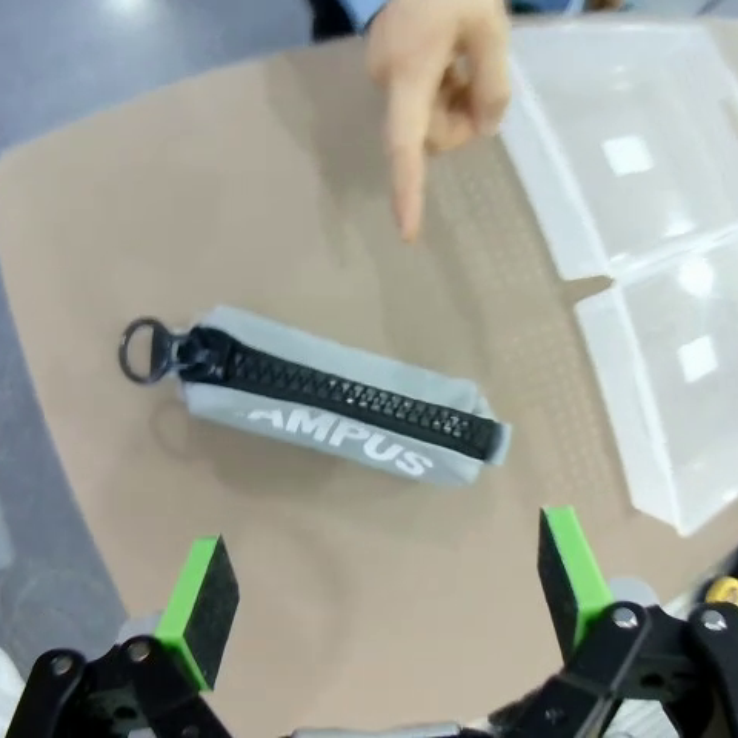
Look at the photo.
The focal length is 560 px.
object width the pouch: 2.9 inches
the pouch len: 11.0 inches
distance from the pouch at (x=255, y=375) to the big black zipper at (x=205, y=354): 1.3 inches
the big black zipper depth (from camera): 12.1 inches
